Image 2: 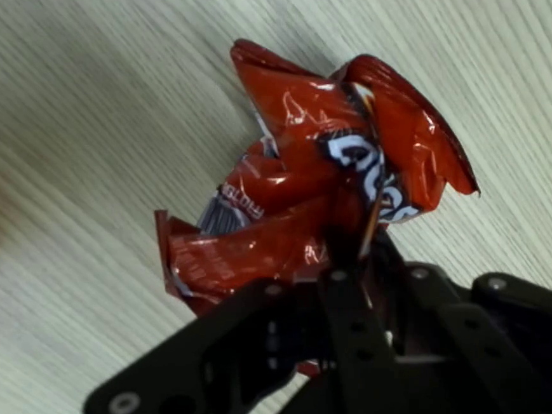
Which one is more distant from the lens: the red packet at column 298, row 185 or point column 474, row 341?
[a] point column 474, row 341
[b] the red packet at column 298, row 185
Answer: b
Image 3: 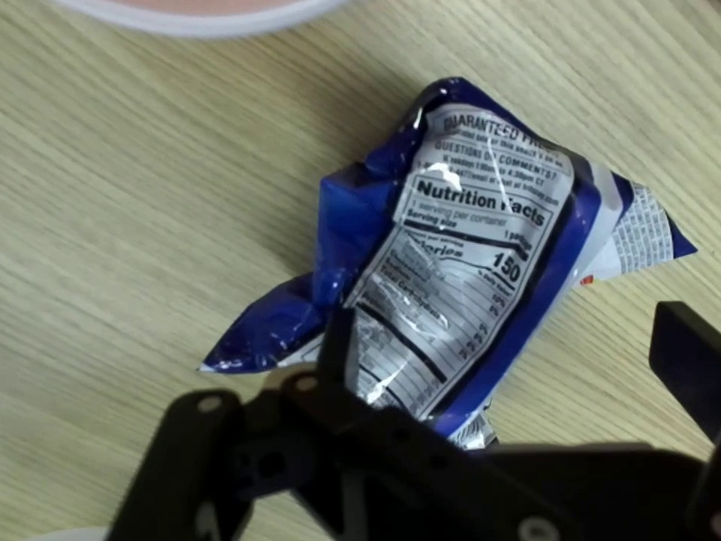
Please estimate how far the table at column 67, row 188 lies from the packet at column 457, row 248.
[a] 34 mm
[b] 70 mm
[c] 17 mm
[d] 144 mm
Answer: d
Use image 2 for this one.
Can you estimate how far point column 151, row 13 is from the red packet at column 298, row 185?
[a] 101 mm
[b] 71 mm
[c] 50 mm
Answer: a
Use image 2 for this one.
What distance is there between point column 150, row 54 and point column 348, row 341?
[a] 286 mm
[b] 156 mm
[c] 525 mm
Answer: b
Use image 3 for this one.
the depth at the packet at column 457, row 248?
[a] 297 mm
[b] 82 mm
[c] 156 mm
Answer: c
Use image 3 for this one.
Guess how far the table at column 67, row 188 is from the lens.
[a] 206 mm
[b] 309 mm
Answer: a
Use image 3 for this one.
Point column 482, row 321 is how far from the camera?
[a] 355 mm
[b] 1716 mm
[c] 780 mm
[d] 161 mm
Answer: d
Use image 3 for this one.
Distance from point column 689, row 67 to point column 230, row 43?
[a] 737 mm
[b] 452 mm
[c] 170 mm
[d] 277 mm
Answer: c
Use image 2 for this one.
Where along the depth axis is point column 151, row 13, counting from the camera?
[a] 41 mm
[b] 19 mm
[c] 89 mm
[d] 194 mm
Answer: d
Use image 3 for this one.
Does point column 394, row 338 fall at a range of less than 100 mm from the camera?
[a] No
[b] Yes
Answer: a
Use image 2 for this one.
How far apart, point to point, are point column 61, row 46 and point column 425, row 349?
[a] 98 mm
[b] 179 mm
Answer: b
